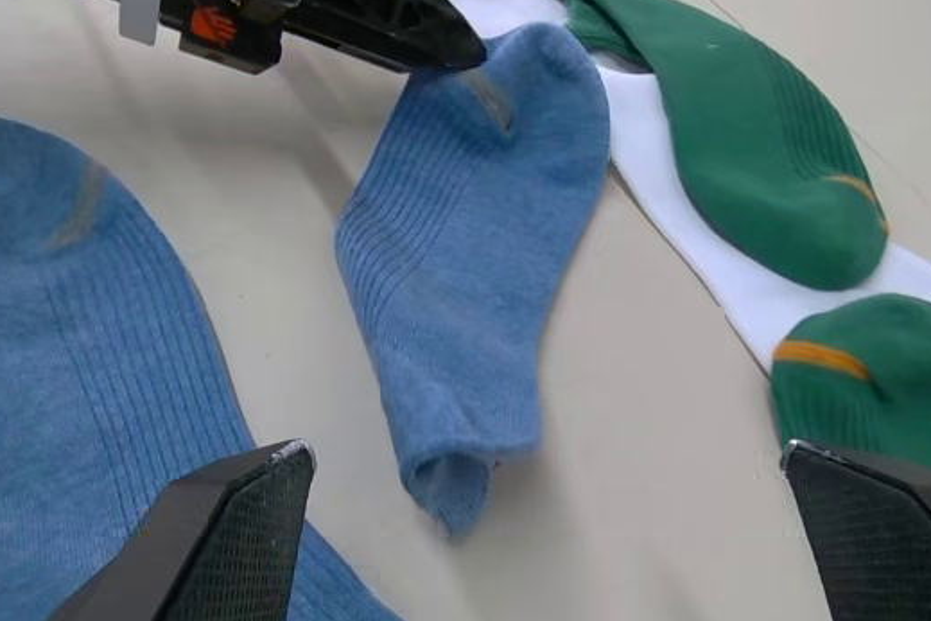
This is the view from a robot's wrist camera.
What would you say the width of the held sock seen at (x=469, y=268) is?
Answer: 2.9 inches
